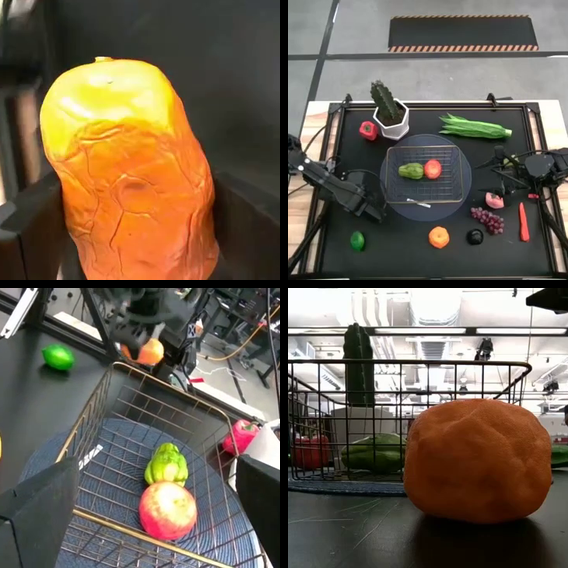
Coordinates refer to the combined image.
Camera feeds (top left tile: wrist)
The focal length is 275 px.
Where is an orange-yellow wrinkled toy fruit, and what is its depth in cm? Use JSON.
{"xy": [128, 161], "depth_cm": 8.1}
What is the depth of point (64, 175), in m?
0.085
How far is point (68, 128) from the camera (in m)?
0.083
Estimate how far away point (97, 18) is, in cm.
21.3
